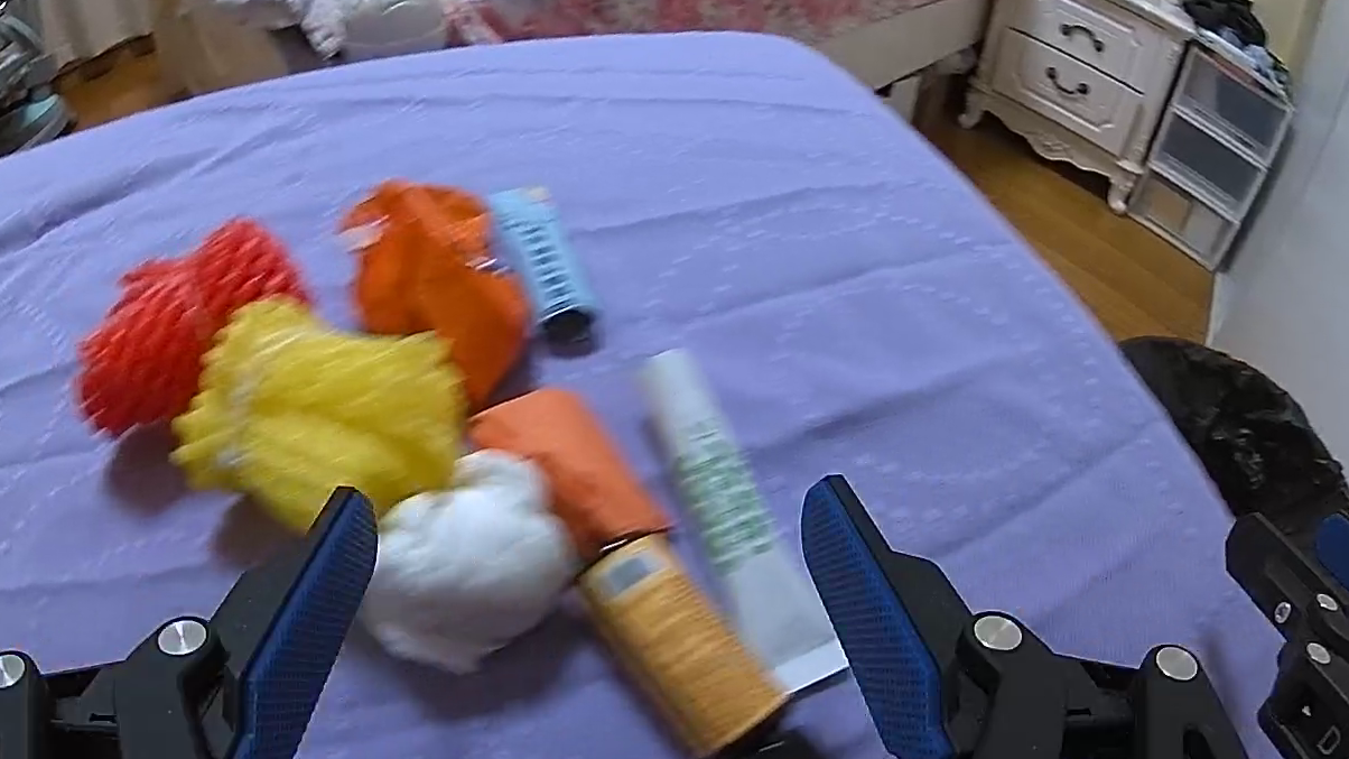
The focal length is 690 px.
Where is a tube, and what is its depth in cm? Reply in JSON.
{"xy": [774, 605], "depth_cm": 14.6}
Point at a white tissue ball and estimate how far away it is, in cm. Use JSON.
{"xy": [475, 565], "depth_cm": 12.9}
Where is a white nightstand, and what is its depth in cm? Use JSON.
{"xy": [1079, 64], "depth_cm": 129.8}
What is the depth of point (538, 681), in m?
0.14
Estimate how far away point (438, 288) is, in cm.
18.4
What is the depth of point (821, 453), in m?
0.18
